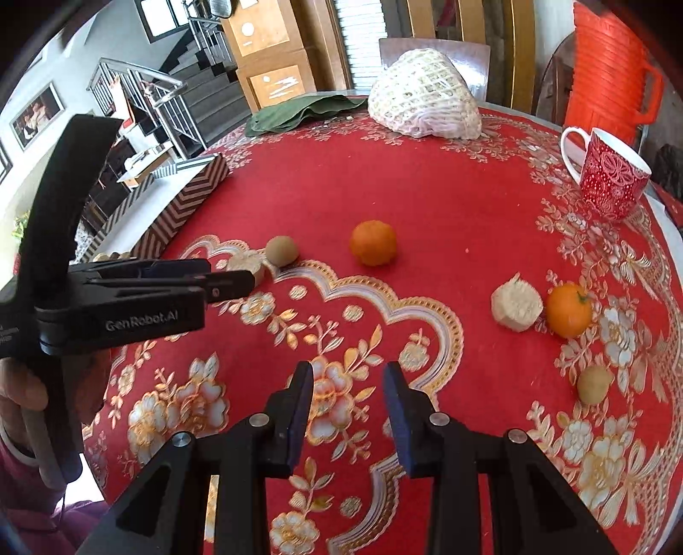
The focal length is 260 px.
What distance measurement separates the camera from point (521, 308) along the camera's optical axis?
132mm

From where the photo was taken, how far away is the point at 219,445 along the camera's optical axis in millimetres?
69

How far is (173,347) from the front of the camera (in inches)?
7.21

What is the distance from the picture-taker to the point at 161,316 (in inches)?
3.57

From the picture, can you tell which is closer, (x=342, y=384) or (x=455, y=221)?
(x=342, y=384)

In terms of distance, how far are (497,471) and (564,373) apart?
113mm

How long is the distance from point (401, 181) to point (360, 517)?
0.271m

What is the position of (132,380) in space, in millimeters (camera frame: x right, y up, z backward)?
(-189, -69, -173)

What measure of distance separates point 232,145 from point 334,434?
19.48 inches

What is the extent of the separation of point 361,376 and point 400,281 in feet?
0.229

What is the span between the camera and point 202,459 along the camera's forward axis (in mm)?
62

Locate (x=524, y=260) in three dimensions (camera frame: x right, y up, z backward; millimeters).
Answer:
(139, 33, -166)

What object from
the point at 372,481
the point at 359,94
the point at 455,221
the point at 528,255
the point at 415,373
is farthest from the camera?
the point at 359,94

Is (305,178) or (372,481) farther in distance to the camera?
(305,178)

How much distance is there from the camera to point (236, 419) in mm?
145

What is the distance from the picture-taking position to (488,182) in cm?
21.8

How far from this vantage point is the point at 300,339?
0.167 m

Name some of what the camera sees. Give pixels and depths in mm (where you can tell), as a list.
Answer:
- pale chunk (517, 308): 133 mm
- small tan fruit (594, 385)
